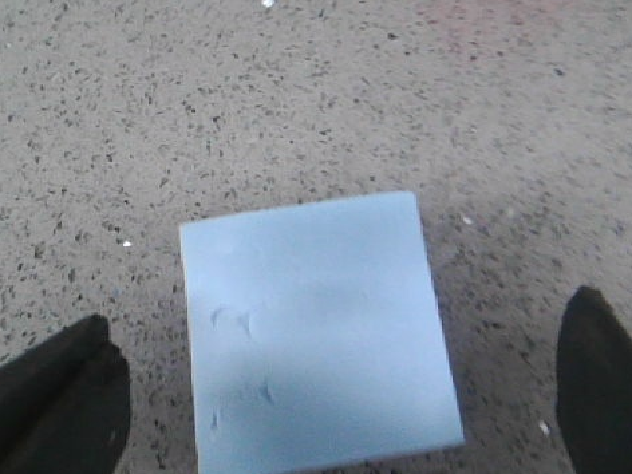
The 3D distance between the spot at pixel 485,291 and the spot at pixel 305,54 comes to 0.108 m.
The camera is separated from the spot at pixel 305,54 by 0.243 m.
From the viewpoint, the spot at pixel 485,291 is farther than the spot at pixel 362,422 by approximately 0.068 m.
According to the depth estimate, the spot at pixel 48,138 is 0.234 m from the camera.
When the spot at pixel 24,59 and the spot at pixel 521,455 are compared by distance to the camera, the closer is the spot at pixel 521,455.
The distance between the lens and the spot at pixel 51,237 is 0.223 m.
